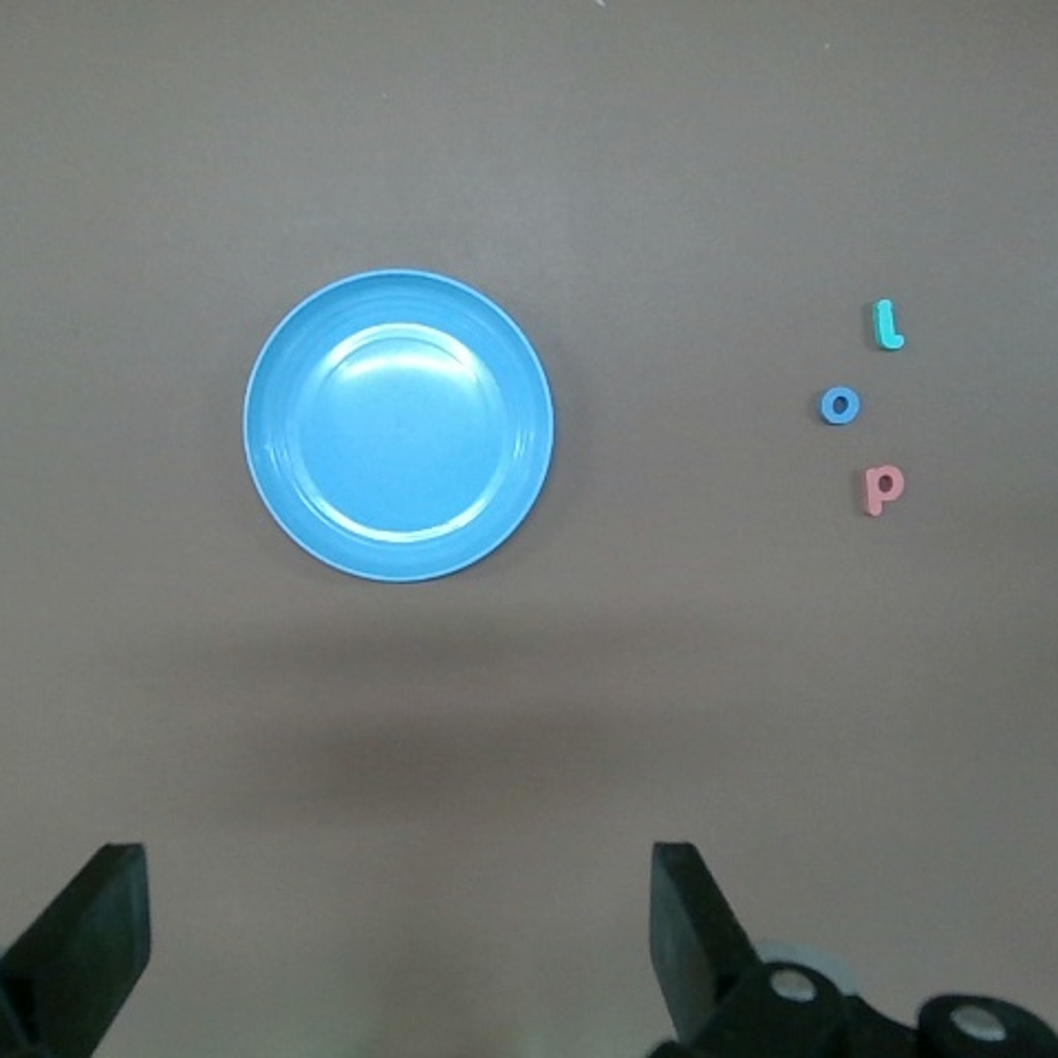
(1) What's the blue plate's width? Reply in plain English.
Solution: About 19.9 cm.
